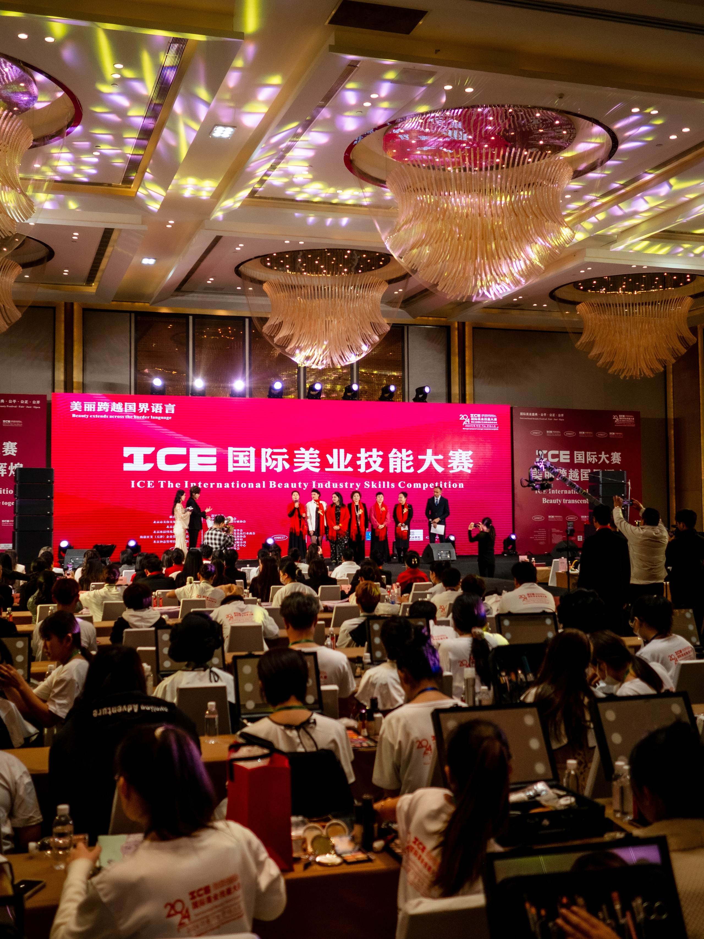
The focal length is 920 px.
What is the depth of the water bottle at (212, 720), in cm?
400.4
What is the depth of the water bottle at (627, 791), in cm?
304.5
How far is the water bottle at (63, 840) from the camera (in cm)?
262.5
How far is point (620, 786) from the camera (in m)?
3.02
